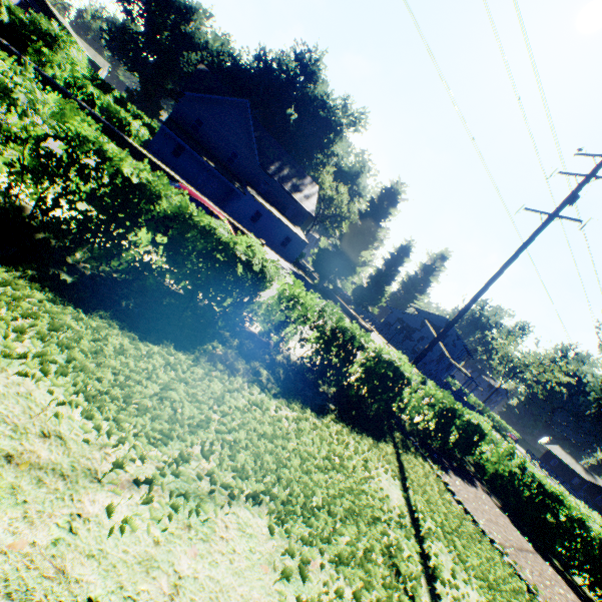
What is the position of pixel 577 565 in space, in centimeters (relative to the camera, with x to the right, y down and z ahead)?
(871, 832, 1007)

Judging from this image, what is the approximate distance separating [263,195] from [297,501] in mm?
41178

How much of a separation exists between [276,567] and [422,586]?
103 inches

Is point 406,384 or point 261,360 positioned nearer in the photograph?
point 261,360

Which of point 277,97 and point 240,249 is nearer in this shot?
point 240,249

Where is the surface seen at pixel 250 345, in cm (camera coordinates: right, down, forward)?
(-113, 99, 725)

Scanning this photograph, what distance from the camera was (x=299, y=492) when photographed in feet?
13.3

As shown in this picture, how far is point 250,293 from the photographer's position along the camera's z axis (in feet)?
21.1

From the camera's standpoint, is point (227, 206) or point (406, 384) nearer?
point (406, 384)

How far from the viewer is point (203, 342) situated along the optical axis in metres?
5.73

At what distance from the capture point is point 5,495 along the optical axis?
2.08 metres

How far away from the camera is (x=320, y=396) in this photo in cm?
777

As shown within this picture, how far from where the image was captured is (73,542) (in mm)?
2122

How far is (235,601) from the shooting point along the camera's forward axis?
2529 millimetres

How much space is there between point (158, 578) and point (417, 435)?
36.0 ft

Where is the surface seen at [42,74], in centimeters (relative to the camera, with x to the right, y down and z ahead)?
(-1248, -1094, 1553)

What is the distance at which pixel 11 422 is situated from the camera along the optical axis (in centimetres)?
246

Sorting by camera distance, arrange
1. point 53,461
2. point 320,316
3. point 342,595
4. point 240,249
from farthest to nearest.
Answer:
1. point 320,316
2. point 240,249
3. point 342,595
4. point 53,461

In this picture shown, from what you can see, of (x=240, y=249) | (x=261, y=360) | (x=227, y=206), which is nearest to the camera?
(x=240, y=249)

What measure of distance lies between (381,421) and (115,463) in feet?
27.1

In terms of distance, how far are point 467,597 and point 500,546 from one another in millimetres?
3920

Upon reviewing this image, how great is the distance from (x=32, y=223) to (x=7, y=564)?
469cm

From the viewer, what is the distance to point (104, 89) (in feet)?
148
